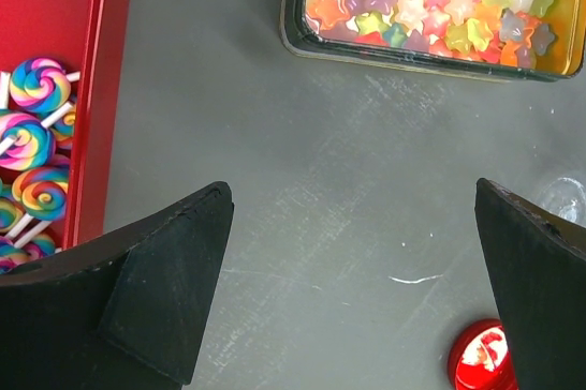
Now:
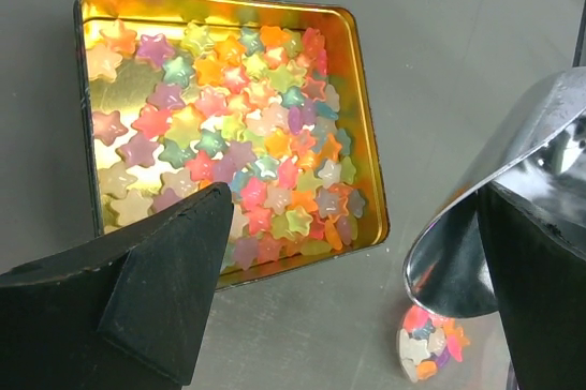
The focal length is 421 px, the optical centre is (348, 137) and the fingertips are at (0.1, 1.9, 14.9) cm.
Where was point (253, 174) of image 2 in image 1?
out of view
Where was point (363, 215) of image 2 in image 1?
[546, 53]
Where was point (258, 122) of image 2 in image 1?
out of view
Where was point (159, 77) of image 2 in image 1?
out of view
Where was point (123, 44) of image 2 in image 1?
out of view
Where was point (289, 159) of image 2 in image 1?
out of view
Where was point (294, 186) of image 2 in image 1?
[480, 0]
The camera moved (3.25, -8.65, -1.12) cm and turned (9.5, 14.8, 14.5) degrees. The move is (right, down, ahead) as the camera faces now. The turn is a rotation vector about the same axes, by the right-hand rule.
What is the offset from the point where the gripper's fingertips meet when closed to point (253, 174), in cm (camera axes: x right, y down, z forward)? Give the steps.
In image 1: out of view, so can't triangulate
Depth ≈ 28.5 cm
Right of the camera = (x - centre x) * depth / focal length = (253 - 348) * 28.5 / 421 = -6.4 cm
Down from the camera = (y - centre y) * depth / focal length = (174 - 137) * 28.5 / 421 = 2.5 cm
Offset = (right, down, depth) - fingertips = (-6.4, 2.5, 28.5) - (0.1, 1.9, 14.9) = (-6.5, 0.6, 13.6) cm
Between the fingers? no
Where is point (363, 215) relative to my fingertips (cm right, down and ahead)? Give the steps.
In image 1: (546, 53)
Lens distortion: small
Without the rotation = (546, 53) rotated by (-9.5, -14.8, -14.5) degrees = (407, 98)
Shift in y = 98 - 215 = -117 px
Pixels from centre = 98 - 137 = -39 px
Depth = (focal length * move down - pixels from centre * move ahead) / shift = (421 * (-8.65) - (-39) * (-1.12)) / (-117) = (-3641.65 - 43.68) / (-117) = -3685.33 / (-117) = 31.5 cm
Right of the camera = (x - centre x) * depth / focal length = (363 - 348) * 31.5 / 421 = 1.1 cm
Down from the camera = (y - centre y) * depth / focal length = (215 - 137) * 31.5 / 421 = 5.8 cm
Offset = (right, down, depth) - fingertips = (1.1, 5.8, 31.5) - (0.1, 1.9, 14.9) = (1.0, 3.9, 16.6) cm
Between the fingers? no
